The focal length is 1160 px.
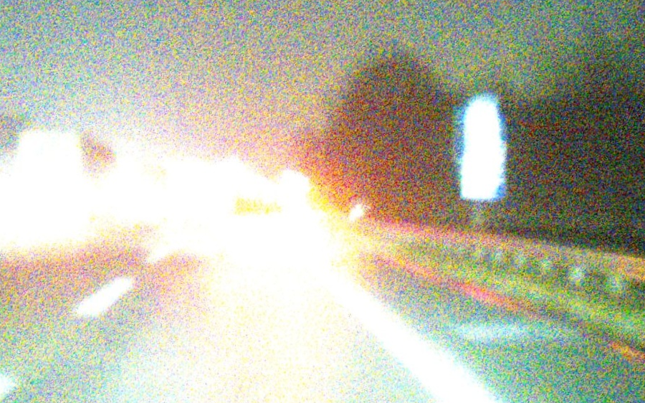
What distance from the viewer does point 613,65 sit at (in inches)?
1024

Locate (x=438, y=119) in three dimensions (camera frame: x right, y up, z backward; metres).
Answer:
(3.20, 2.18, -32.33)

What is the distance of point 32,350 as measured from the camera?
11.6 metres

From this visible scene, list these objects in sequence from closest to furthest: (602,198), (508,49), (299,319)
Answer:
1. (299,319)
2. (602,198)
3. (508,49)

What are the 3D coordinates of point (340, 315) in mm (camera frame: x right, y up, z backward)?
(228, -1376, -14617)

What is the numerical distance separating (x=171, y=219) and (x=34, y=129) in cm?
1557

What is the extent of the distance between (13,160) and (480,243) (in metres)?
21.8

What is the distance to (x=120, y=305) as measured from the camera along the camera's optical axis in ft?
53.6

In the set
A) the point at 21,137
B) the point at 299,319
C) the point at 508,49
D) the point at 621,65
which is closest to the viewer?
the point at 299,319

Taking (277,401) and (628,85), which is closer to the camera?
(277,401)

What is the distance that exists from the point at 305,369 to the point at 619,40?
60.4ft

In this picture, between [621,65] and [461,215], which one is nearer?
[621,65]

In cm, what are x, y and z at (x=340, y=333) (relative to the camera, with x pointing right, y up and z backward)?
(20, -143, -1324)

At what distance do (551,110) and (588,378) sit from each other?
22.5m

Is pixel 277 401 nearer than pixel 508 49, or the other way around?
pixel 277 401

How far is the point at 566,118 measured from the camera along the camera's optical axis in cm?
3193

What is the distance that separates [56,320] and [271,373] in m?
4.85

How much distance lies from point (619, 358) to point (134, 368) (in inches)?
186

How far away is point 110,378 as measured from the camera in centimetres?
956

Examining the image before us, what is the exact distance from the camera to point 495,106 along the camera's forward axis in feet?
106

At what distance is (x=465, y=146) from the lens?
106 feet

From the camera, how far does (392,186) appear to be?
32562 mm

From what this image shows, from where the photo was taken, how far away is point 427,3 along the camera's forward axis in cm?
3205
